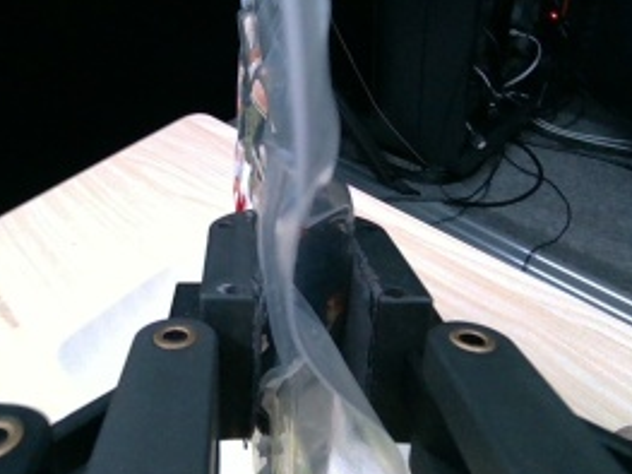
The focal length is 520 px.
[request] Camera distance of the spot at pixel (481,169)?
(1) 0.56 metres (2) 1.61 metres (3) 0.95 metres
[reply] (2)
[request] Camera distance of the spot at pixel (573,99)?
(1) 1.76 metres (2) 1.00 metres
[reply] (1)
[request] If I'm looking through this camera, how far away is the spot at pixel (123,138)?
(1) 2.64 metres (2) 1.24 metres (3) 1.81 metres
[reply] (2)
